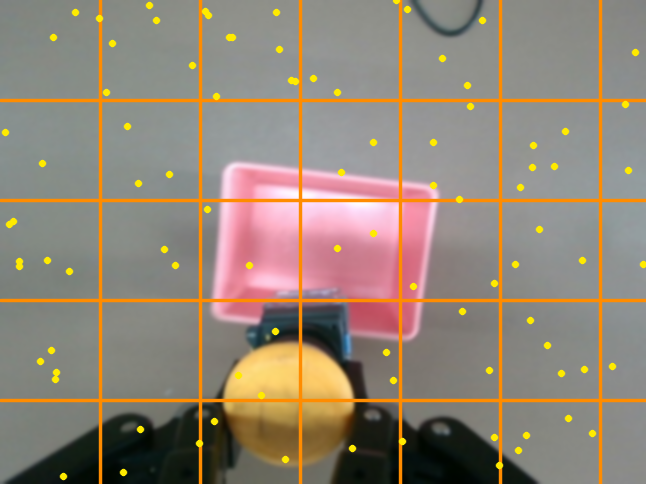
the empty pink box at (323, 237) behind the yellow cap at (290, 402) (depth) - 22.5cm
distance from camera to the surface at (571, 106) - 32.6cm
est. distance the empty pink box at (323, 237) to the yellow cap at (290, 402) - 23.0cm
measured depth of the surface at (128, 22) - 31.6cm
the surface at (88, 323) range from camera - 34.1cm
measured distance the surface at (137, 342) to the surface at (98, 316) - 4.1cm
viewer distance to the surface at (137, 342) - 34.4cm
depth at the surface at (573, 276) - 34.1cm
